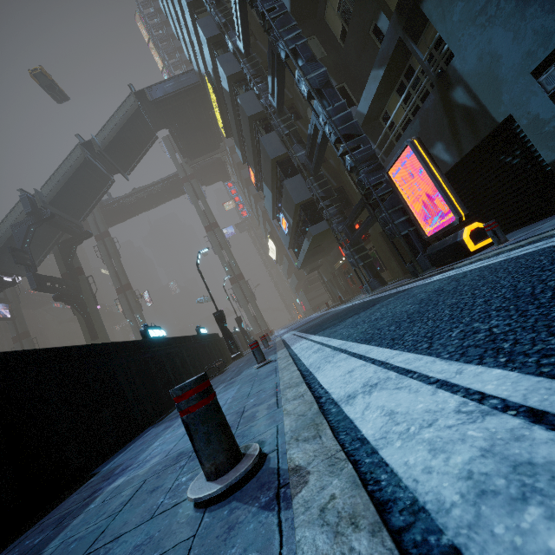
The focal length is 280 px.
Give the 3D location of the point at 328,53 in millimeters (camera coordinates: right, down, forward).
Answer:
(2419, -10691, 13234)

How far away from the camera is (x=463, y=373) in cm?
146

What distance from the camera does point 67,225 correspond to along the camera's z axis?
93.0ft

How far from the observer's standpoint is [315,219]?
1544 centimetres

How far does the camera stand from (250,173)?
23766 mm

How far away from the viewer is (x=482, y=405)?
44.3 inches

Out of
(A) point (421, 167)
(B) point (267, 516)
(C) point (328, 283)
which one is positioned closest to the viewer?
(B) point (267, 516)

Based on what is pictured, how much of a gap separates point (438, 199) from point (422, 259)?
8.40 feet

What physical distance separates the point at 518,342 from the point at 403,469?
100 centimetres

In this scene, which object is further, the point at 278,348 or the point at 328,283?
the point at 328,283

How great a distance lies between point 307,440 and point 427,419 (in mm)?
651

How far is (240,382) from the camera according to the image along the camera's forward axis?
5469mm

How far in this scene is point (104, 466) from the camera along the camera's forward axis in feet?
13.0

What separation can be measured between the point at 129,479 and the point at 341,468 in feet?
8.31

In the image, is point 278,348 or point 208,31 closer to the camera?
point 278,348

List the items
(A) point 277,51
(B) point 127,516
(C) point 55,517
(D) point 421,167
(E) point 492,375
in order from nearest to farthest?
(E) point 492,375 < (B) point 127,516 < (C) point 55,517 < (D) point 421,167 < (A) point 277,51

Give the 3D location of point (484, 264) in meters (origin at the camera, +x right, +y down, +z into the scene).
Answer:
(3.61, -0.23, 4.84)

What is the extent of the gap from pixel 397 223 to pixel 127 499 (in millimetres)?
9257

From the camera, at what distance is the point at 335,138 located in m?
9.71

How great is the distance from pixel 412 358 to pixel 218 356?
43.7 feet

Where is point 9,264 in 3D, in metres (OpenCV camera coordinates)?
(-25.78, -1.29, 26.66)

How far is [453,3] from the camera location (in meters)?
6.41

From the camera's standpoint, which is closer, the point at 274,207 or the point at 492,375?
the point at 492,375
